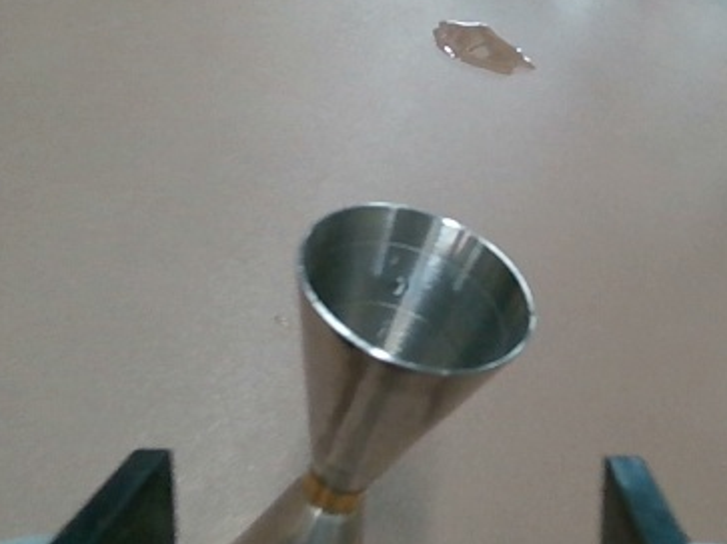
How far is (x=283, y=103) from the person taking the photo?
43.7 cm

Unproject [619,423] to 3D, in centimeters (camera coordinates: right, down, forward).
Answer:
(10.5, 6.1, 31.4)

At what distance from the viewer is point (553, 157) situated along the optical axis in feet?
1.601

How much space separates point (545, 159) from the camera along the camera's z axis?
1.578 ft

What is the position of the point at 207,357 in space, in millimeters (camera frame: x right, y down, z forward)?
(-54, 29, 282)

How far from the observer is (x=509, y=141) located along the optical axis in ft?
1.598

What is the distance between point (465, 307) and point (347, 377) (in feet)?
0.112

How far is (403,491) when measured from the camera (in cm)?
26.1

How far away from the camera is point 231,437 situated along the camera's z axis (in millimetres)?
259

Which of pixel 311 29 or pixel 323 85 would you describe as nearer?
pixel 323 85

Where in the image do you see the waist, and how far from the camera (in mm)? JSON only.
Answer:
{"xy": [329, 489], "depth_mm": 185}

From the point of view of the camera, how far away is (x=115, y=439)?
0.248 meters

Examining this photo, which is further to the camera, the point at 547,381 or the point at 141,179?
the point at 141,179

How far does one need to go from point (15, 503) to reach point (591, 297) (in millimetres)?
262

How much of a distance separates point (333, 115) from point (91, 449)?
254mm

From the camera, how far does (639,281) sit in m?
0.403

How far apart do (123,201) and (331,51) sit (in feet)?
0.748

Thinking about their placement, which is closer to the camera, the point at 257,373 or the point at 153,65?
the point at 257,373
